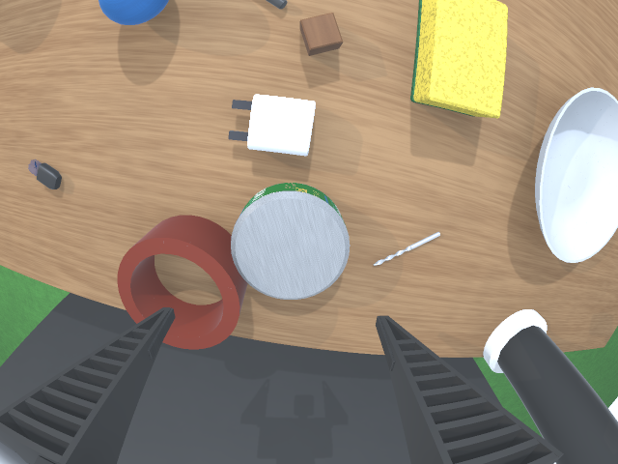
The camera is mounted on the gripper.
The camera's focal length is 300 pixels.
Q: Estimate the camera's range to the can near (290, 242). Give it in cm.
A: It's roughly 20.7 cm from the lens.
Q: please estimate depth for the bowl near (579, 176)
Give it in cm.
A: Roughly 22.7 cm from the viewpoint.
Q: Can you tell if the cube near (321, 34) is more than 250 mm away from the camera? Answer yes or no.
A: no
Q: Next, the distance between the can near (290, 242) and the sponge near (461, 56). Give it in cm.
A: Estimated: 17.3 cm.
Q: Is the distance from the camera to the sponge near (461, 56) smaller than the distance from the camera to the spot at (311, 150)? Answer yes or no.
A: yes
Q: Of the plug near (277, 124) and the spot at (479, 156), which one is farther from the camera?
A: The spot at (479, 156) sits farther back.
